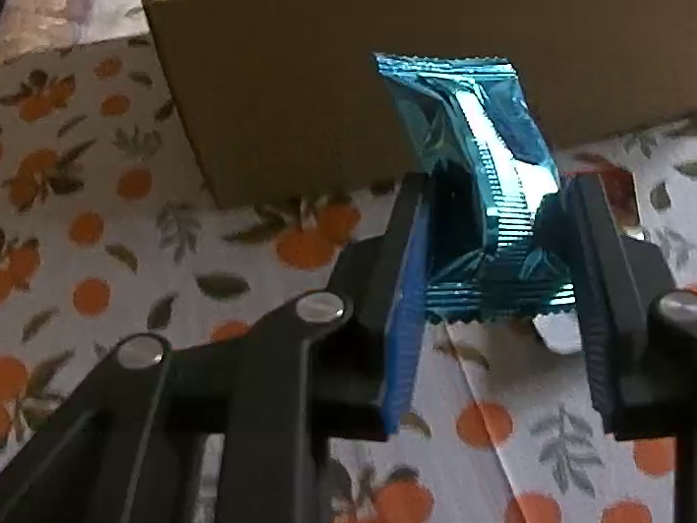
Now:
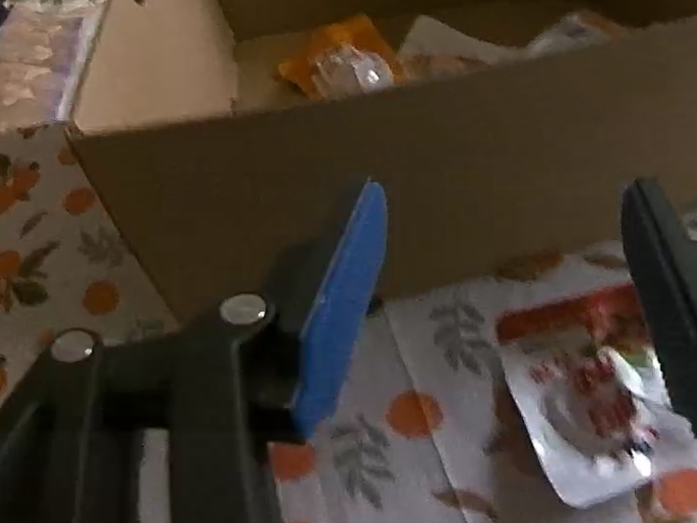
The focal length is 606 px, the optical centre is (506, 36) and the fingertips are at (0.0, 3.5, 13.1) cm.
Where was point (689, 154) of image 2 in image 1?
[668, 70]
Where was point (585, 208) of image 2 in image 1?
[572, 102]
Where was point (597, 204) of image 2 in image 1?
[583, 100]
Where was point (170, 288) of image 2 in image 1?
[207, 156]
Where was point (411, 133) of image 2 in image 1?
[426, 8]
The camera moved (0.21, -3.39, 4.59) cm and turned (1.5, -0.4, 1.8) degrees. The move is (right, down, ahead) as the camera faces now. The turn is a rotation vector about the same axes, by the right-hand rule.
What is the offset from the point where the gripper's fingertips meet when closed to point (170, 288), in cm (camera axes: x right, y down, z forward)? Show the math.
Same point in image 1: (207, 156)
Lens distortion: too large to triangulate
Estimated depth ~ 19.3 cm
Right of the camera ~ -13.0 cm
Down from the camera ~ 9.7 cm
Offset = (right, down, depth) - fingertips = (-13.0, 9.7, 19.3) - (0.0, 3.5, 13.1) = (-13.0, 6.2, 6.2) cm
Would the fingertips close on that exact spot? no
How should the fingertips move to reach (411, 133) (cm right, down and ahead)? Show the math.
Same point in image 1: (426, 8)
Lens distortion: small
With the camera's turn undone = (426, 8) rotated by (-1.5, 0.4, -1.8) degrees = (430, 26)
Parallax in y = 26 - 133 = -107 px
Pixels from centre = 26 - 36 = -10 px
Depth = (focal length * move down - pixels from centre * move ahead) / parallax = (606 * (-3.39) - (-10) * 4.59) / (-107) = (-2054.34 - (-45.9)) / (-107) = -2008.44 / (-107) = 18.8 cm
Right of the camera = (x - centre x) * depth / focal length = (411 - 506) * 18.8 / 606 = -2.9 cm
Down from the camera = (y - centre y) * depth / focal length = (133 - 36) * 18.8 / 606 = 3.0 cm
Offset = (right, down, depth) - fingertips = (-2.9, 3.0, 18.8) - (0.0, 3.5, 13.1) = (-2.9, -0.5, 5.7) cm
Would the fingertips close on that exact spot? no
